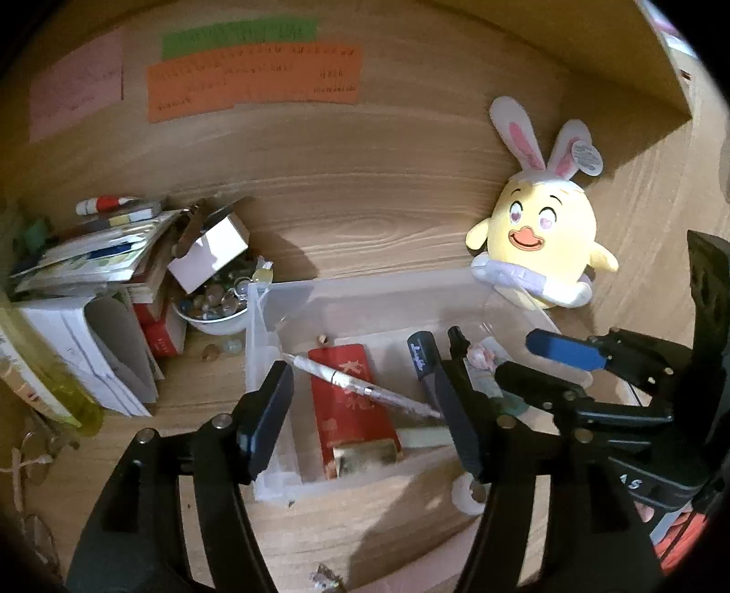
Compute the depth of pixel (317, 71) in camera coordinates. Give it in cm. 19.9
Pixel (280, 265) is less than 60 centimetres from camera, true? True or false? True.
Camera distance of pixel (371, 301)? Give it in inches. 10.2
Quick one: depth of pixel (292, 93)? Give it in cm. 20.8
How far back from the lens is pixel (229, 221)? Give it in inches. 8.2
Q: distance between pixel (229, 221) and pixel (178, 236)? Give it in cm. 7.3
